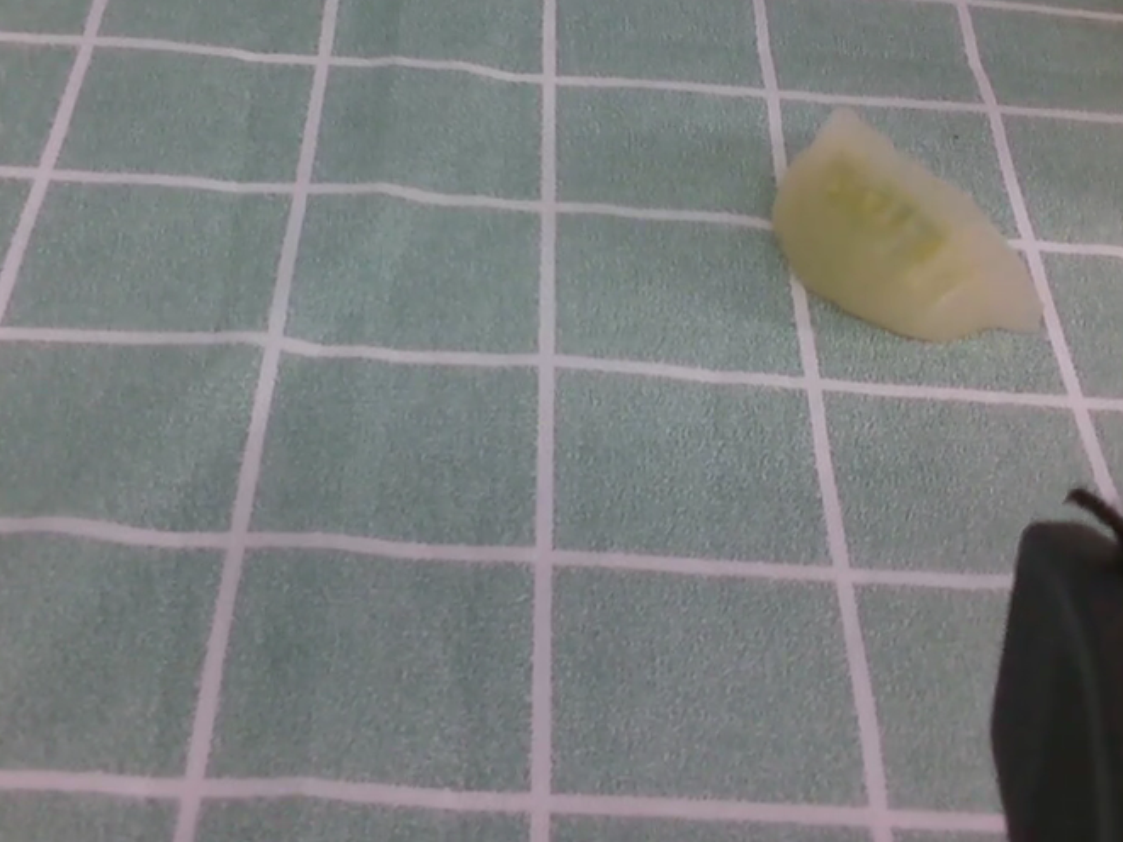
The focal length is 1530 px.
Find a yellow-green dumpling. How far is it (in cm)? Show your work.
Location: (897, 241)
Opposite edges: (787, 168), (1006, 330)
Size in the image = √((1006 - 787)² + (330 - 168)²) = 272 px
True size ≈ 5.2 cm
Depth = focal length × true size / size in the image = 1530 × 5.2 / 272 = 29.2 cm
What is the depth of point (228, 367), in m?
0.262
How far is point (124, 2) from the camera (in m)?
0.330
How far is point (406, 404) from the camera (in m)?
0.261
